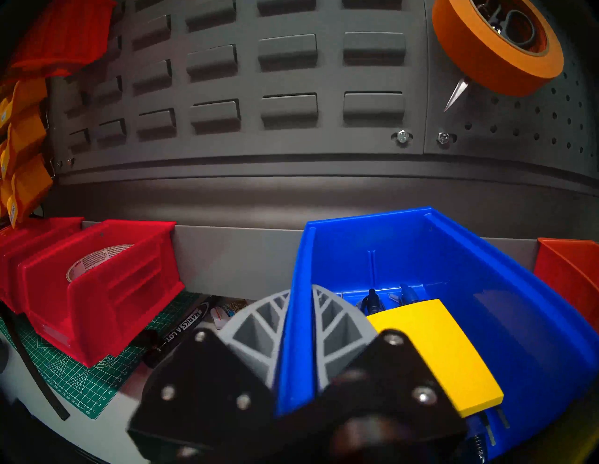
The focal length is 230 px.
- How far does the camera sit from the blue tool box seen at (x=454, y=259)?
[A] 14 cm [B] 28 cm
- A
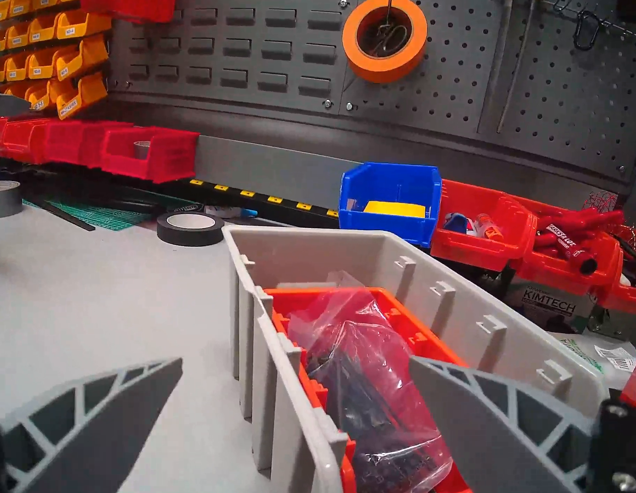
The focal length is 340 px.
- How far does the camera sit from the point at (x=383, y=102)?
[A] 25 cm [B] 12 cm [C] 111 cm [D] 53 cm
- D
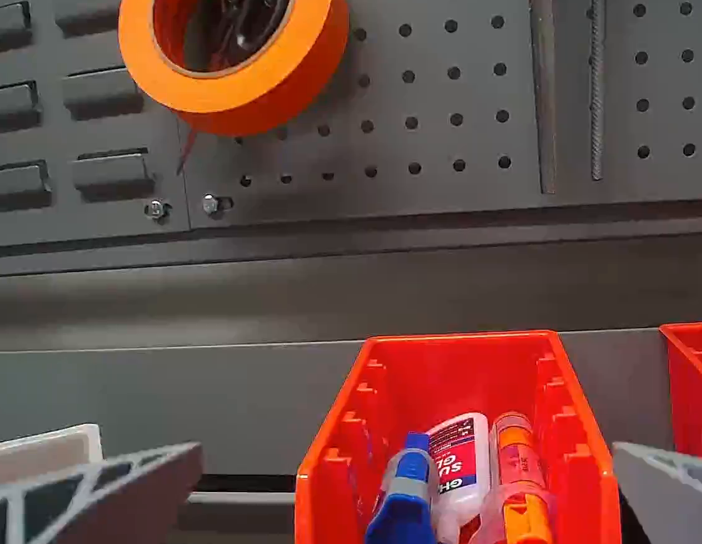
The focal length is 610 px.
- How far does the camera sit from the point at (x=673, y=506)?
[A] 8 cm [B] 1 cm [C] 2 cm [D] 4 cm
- A
